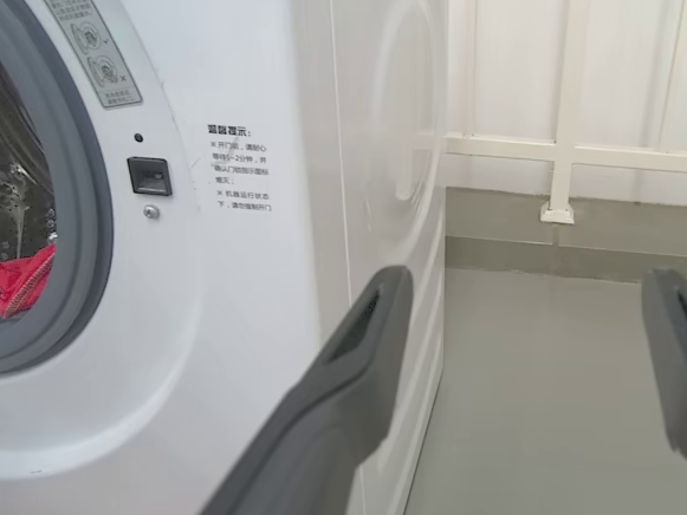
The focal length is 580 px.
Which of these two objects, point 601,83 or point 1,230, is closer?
point 1,230

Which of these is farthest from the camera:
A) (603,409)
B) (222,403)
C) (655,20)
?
(655,20)

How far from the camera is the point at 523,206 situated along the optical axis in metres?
1.192

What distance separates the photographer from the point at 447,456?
2.466ft

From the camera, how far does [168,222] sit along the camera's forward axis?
14.91 inches

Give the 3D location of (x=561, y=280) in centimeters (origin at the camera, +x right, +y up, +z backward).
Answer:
(40.4, -5.0, -105.6)

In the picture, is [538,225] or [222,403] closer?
[222,403]

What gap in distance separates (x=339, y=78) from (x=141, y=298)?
191 mm

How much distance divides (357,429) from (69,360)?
42.8cm

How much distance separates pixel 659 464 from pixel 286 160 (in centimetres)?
64.0

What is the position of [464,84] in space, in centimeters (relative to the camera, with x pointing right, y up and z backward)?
(22.6, 33.8, -109.7)

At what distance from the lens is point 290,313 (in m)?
0.360

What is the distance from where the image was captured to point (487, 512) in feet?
2.214

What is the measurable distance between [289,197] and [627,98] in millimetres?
981

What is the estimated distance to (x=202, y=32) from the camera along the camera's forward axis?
0.971ft

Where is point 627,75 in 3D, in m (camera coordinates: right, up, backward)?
(0.551, 0.361, -1.033)

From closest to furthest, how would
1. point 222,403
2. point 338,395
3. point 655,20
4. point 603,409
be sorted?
point 338,395, point 222,403, point 603,409, point 655,20

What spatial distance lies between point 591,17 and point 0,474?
106.4cm

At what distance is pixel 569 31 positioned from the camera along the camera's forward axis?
0.939m

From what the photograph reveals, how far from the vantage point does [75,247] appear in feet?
1.335

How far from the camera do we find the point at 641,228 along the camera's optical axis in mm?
1092

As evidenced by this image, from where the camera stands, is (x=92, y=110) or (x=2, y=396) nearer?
(x=92, y=110)

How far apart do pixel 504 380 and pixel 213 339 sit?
1.884 ft
